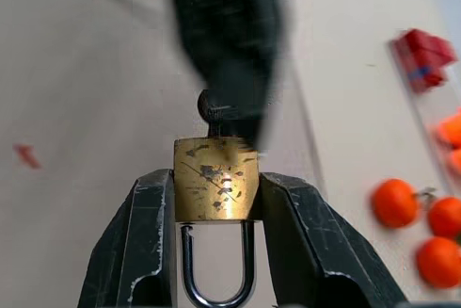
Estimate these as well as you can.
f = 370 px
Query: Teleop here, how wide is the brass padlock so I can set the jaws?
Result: A gripper closing on the brass padlock needs an opening of about 0.023 metres.
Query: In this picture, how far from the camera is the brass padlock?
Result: The brass padlock has a depth from the camera of 0.097 metres.
